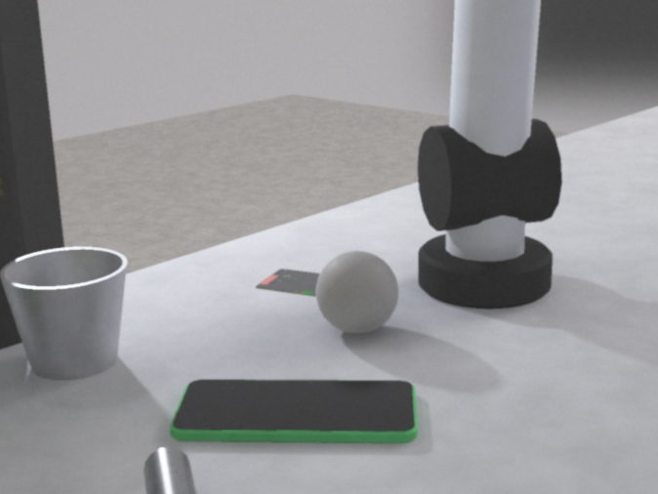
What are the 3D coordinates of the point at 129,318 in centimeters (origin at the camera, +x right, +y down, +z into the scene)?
(-16.6, 5.9, 84.0)

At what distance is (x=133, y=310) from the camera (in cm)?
85.7

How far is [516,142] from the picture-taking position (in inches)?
32.34

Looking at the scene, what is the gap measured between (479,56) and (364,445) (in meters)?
0.33

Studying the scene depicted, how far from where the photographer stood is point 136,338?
2.619ft

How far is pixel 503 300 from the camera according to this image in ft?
2.74

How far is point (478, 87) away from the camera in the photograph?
0.80 m

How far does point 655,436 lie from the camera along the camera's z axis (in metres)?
0.63

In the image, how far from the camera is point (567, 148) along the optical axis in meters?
1.40

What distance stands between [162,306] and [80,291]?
0.17 m

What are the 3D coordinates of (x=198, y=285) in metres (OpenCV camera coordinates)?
(-0.118, 0.035, 0.911)

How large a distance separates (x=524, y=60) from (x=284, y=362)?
0.30 m

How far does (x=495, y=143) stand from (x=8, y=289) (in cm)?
39.3

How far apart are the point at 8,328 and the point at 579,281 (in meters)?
0.49

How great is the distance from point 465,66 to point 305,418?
1.057 feet

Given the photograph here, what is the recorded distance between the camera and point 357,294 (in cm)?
76.2

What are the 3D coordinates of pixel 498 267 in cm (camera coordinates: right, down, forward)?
(14.0, 1.7, 83.6)

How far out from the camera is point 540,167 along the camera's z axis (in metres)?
0.83
